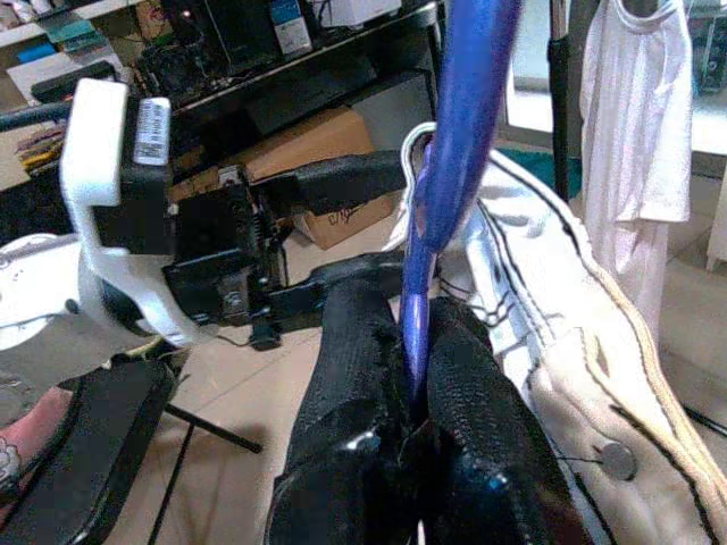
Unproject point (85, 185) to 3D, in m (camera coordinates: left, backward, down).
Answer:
(0.076, -0.124, -0.023)

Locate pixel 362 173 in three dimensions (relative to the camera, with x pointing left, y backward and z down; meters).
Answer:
(0.000, -0.209, -0.044)

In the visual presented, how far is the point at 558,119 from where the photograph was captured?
0.69 meters

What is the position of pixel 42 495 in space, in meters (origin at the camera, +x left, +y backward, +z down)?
(0.537, -0.761, 0.383)

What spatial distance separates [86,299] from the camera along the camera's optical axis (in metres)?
0.19

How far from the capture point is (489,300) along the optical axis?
14.6cm

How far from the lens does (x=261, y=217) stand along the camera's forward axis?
0.20m

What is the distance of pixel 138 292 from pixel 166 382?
81.5 cm

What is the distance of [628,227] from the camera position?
594 mm

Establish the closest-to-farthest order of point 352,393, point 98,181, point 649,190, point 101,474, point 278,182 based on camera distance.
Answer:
1. point 352,393
2. point 98,181
3. point 278,182
4. point 649,190
5. point 101,474

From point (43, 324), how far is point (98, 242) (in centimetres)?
7.4

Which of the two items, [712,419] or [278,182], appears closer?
[278,182]

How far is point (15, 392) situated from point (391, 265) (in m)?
0.19

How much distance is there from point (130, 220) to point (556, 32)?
2.224ft

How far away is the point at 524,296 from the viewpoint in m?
0.14

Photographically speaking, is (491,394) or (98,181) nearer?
(491,394)

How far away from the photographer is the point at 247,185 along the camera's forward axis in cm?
20.0

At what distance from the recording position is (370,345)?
70 mm

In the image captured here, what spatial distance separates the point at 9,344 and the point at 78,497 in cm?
72.2

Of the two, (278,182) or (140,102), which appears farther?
(278,182)

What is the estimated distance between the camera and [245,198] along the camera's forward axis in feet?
0.63

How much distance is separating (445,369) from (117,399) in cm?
97.6

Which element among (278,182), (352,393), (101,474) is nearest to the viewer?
(352,393)
